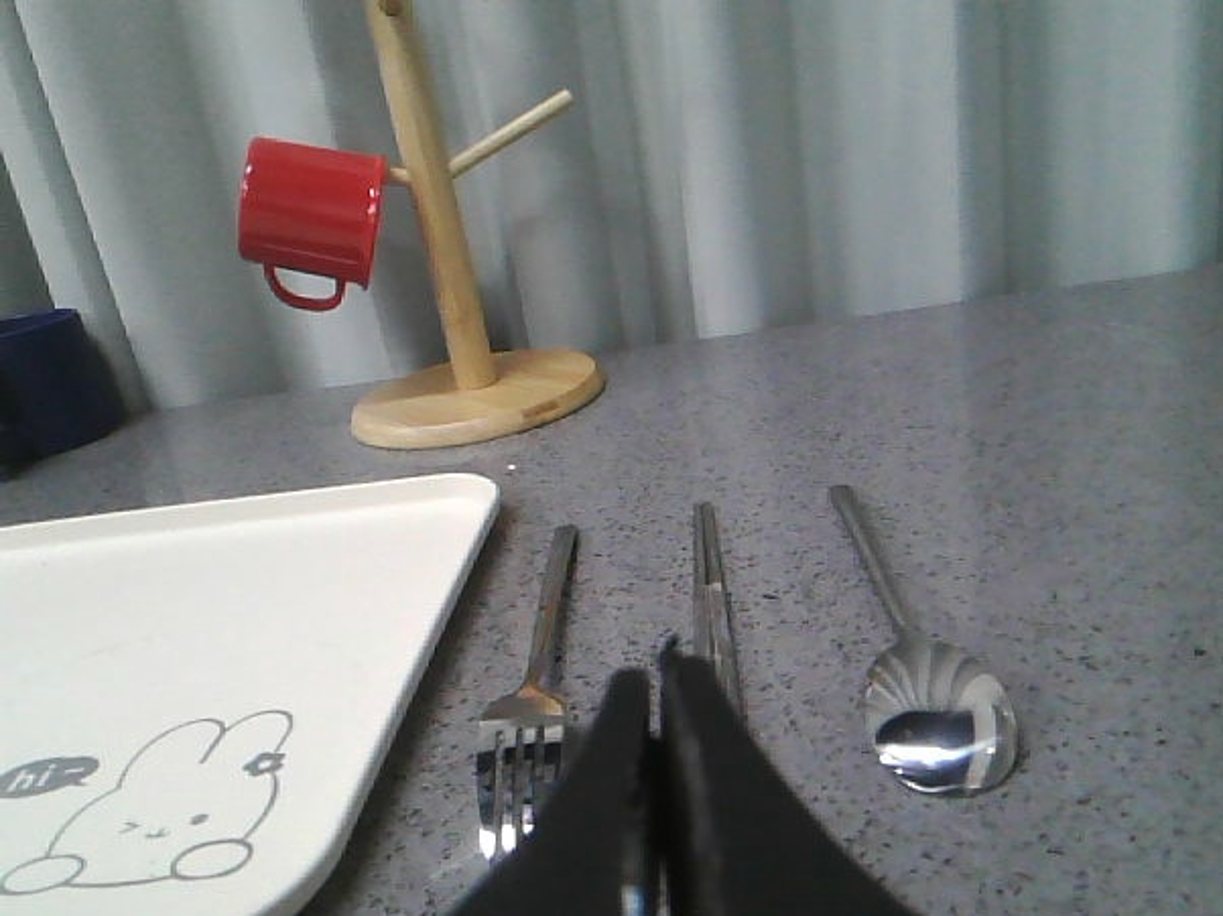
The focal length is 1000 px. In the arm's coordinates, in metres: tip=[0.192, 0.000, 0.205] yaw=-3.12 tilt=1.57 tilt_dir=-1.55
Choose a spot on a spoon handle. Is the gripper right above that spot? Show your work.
Spoon handle: pixel (860, 527)
Spot straight below the gripper: below the picture
Error right in the picture ~ 0.060 m
Error up in the picture ~ 0.245 m
Picture right, in the arm's axes = (cos(yaw), sin(yaw)) = (cos(-3.12), sin(-3.12)) = (-1.000, -0.022)
Picture up, in the arm's axes = (-sin(yaw), cos(yaw)) = (0.022, -1.000)
Move = error right * picture right + error up * picture up = 0.060 * (-1.000, -0.022) + 0.245 * (0.022, -1.000) = (-0.055, -0.246) m
Target = tip + move = (0.192, 0.000) + (-0.055, -0.246) = (0.137, -0.246) m
Distance to move = sqrt((-0.055)**2 + (-0.246)**2) = 0.252 m
Lined up (within 0.02 m)? 0.252 >= 0.02, so no
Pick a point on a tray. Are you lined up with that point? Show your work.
Tray: pixel (214, 661)
Spot straight below the gripper: below the picture
Error right in the picture ~ -0.173 m
Error up in the picture ~ 0.207 m
Picture right, in the arm's axes = (cos(yaw), sin(yaw)) = (cos(-3.12), sin(-3.12)) = (-1.000, -0.022)
Picture up, in the arm's axes = (-sin(yaw), cos(yaw)) = (0.022, -1.000)
Move = error right * picture right + error up * picture up = -0.173 * (-1.000, -0.022) + 0.207 * (0.022, -1.000) = (0.178, -0.203) m
Target = tip + move = (0.192, 0.000) + (0.178, -0.203) = (0.370, -0.203) m
Distance to move = sqrt(0.178**2 + (-0.203)**2) = 0.270 m
Lined up (within 0.02 m)? 0.270 >= 0.02, so no
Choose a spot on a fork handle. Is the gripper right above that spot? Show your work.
Fork handle: pixel (565, 537)
Spot straight below the gripper: below the picture
Error right in the picture ~ -0.053 m
Error up in the picture ~ 0.271 m
Picture right, in the arm's axes = (cos(yaw), sin(yaw)) = (cos(-3.12), sin(-3.12)) = (-1.000, -0.022)
Picture up, in the arm's axes = (-sin(yaw), cos(yaw)) = (0.022, -1.000)
Move = error right * picture right + error up * picture up = -0.053 * (-1.000, -0.022) + 0.271 * (0.022, -1.000) = (0.059, -0.270) m
Target = tip + move = (0.192, 0.000) + (0.059, -0.270) = (0.251, -0.270) m
Distance to move = sqrt(0.059**2 + (-0.270)**2) = 0.276 m
Lined up (within 0.02 m)? 0.276 >= 0.02, so no
